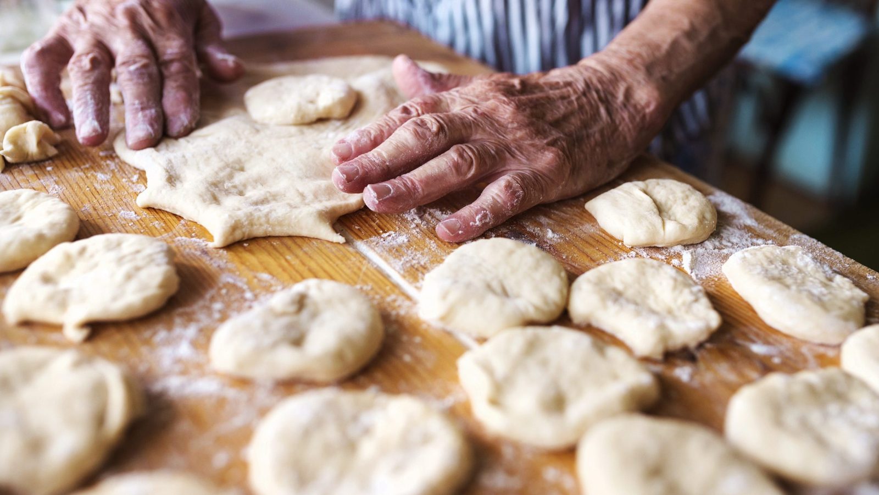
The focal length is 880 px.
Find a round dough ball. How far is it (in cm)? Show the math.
Pixel: (551, 385)
Opposite edges: (461, 383), (657, 385)
Apparent size = √((657 − 461)² + (385 − 383)²) = 196 px
Physical size ≈ 8.8 cm
Distance from the camera = focal length × physical size ÷ apparent size = 880 × 8.8 ÷ 196 = 39.5 cm
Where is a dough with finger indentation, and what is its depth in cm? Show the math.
Pixel: (301, 335)
Opposite edges: (209, 351), (380, 320)
Apparent size = √((380 − 209)² + (351 − 320)²) = 174 px
Physical size ≈ 8.1 cm
Distance from the camera = focal length × physical size ÷ apparent size = 880 × 8.1 ÷ 174 = 41.0 cm
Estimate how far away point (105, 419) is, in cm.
36.7
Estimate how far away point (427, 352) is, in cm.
42.3
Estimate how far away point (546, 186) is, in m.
0.521
